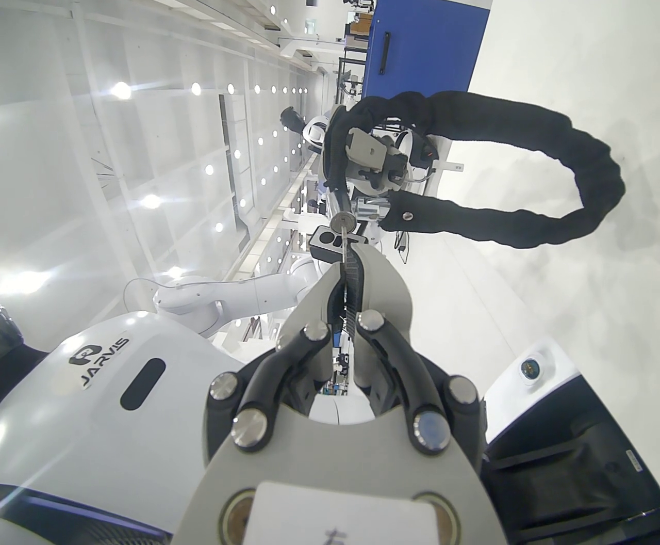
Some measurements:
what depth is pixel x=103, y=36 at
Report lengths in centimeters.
262.1 cm

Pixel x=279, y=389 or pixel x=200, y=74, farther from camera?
Pixel x=200, y=74

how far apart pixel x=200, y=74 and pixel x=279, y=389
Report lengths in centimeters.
566.5 cm

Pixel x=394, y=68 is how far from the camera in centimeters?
109.5 cm

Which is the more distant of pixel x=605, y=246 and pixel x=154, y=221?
Pixel x=154, y=221

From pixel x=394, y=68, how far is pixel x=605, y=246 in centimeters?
121.2 cm

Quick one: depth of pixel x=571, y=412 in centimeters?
52.6 cm

